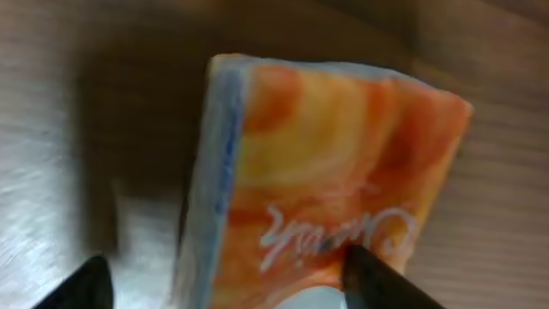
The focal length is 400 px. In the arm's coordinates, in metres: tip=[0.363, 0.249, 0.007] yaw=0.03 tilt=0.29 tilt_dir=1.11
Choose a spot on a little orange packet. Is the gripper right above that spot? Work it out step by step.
Little orange packet: at (333, 135)
Where the gripper would land: (216, 287)
Error right in the picture ≈ 0.022 m
Error up in the picture ≈ 0.038 m
Picture right, in the arm's axes = (cos(yaw), sin(yaw)) = (cos(0.03), sin(0.03)) = (1.000, 0.030)
Picture up, in the arm's axes = (-sin(yaw), cos(yaw)) = (-0.030, 1.000)
Move = error right × picture right + error up × picture up = 0.022 × (1.000, 0.030) + 0.038 × (-0.030, 1.000) = (0.021, 0.039) m
New position = tip + move = (0.363, 0.249) + (0.021, 0.039) = (0.384, 0.288) m
Length of the move = √(0.021² + 0.039²) = 0.044 m
Lined up (within 0.02 m)? 0.044 ≥ 0.02, so no
